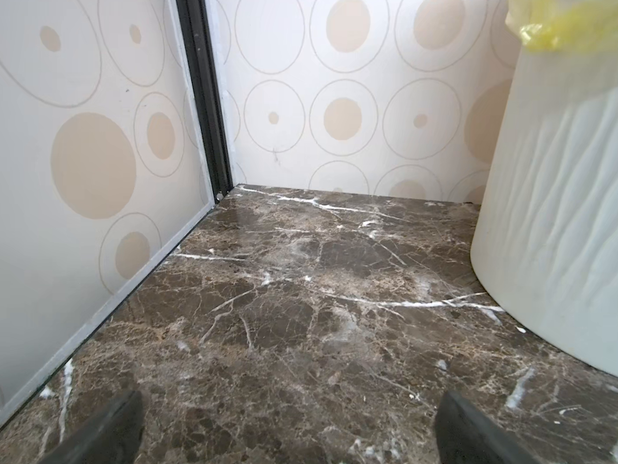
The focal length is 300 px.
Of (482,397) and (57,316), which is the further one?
(57,316)

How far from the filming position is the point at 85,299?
0.300 metres

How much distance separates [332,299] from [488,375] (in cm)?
13.0

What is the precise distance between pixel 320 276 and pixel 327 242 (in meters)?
0.060

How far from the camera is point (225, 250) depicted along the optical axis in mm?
348

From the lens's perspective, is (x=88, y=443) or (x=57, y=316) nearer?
(x=88, y=443)

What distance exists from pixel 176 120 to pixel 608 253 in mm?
475

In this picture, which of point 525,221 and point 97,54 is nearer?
point 525,221

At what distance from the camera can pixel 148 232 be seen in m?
0.383

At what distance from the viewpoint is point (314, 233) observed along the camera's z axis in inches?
14.89

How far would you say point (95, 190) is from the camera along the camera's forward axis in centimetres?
30.5

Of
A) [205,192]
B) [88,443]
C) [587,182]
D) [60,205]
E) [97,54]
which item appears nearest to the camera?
[88,443]

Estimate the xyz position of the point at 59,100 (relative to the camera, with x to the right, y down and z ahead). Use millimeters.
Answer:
(-233, -114, 261)

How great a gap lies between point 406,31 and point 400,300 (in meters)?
0.323

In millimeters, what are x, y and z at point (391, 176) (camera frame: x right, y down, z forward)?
(129, -83, 488)

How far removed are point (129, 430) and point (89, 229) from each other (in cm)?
29.2

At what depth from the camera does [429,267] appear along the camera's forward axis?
325 mm

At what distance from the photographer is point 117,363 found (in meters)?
0.226

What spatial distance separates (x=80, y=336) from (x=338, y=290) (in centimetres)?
26.5

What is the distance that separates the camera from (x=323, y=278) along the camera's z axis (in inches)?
12.19

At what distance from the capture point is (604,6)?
0.520 feet

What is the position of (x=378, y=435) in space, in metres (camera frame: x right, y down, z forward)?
(0.043, 0.121, 0.189)

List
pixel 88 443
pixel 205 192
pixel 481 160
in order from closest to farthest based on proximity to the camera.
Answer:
pixel 88 443, pixel 481 160, pixel 205 192
